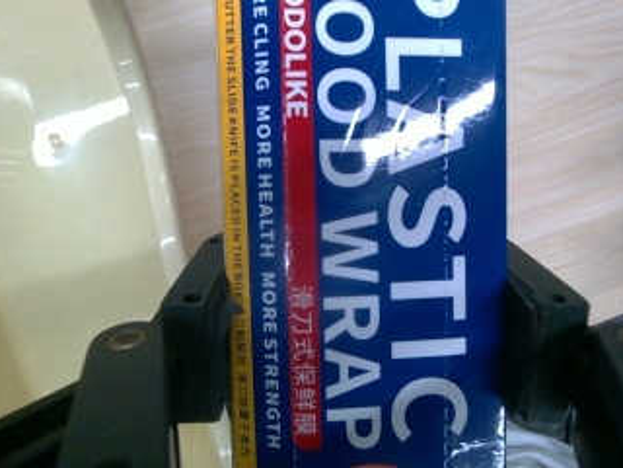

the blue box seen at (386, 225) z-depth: 3 in.
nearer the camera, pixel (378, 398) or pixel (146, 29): Pixel (378, 398).
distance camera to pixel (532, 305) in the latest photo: 3 in.
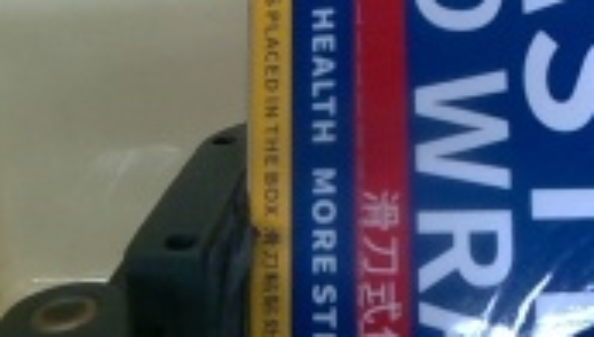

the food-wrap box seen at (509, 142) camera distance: 3 in.
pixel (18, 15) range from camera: 9 in.
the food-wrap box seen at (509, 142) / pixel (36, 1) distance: 7 in.
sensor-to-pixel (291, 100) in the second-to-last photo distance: 3 in.
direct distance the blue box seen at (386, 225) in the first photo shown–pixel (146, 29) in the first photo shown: 11 in.
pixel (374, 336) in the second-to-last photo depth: 3 in.
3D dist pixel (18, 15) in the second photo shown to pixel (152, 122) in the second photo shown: 2 in.
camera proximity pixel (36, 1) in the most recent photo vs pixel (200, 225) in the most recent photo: Pixel (200, 225) in the most recent photo.
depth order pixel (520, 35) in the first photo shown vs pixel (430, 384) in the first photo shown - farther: Pixel (520, 35) in the first photo shown.
